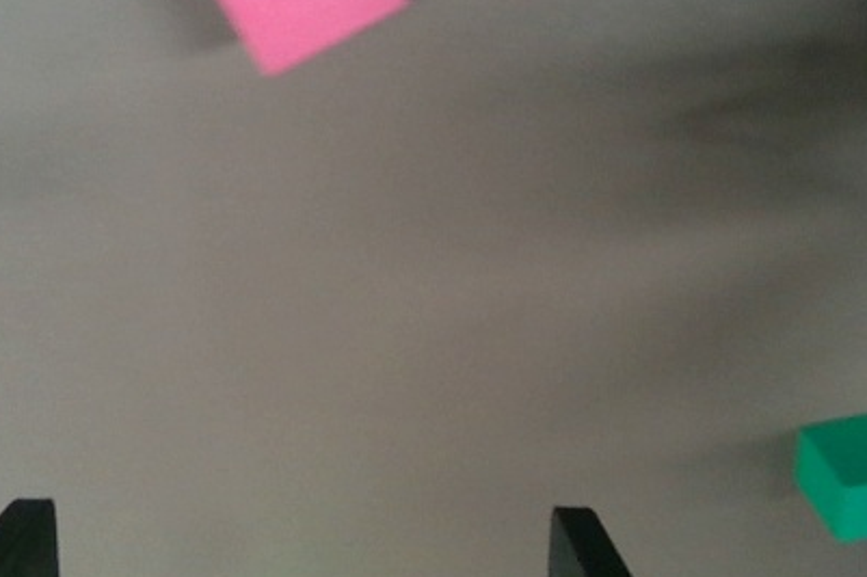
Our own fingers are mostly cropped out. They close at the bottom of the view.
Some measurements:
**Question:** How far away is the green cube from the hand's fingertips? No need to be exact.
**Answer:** about 45cm

